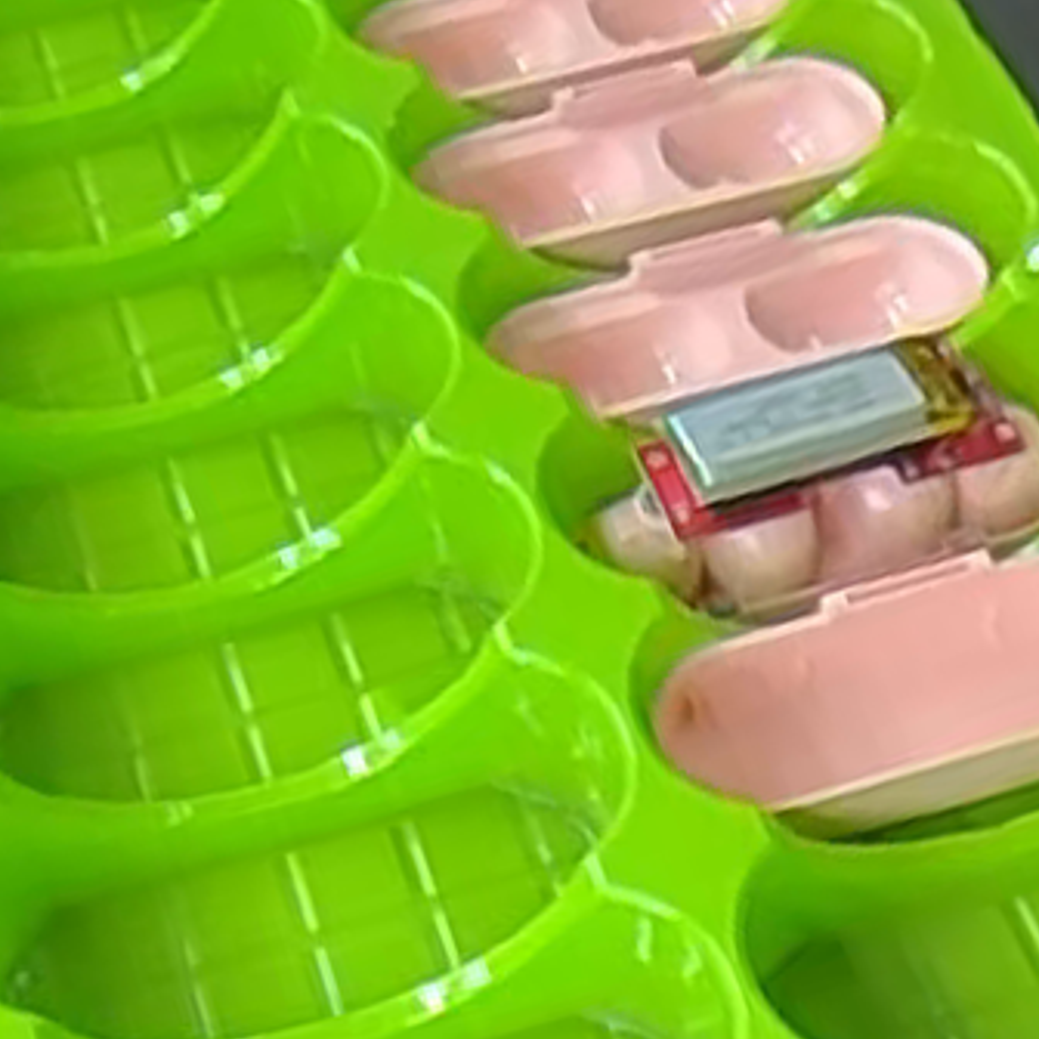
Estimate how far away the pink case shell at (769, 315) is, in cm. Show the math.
Edge pixels: (516, 368), (976, 243)
Real span ~ 6.0 cm
Span in the image = sqrt((976 - 516)**2 + (368 - 243)**2) = 477 px
Focal length ~ 2130 px
Distance = focal length * real span / span in the image = 2130 * 6.0 / 477 = 26.8 cm
